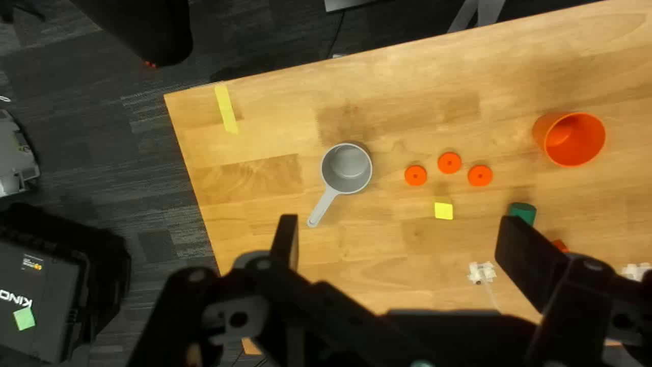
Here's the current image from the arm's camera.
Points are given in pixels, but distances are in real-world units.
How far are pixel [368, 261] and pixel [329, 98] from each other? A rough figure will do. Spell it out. thirteen inches
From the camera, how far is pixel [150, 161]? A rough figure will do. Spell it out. sixty-three inches
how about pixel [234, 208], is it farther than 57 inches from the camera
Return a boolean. false
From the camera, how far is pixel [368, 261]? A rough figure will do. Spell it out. twenty-nine inches
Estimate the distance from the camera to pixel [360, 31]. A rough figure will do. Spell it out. fifty inches
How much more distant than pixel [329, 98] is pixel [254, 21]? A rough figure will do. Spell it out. twenty-seven inches
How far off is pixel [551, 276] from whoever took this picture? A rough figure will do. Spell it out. five inches
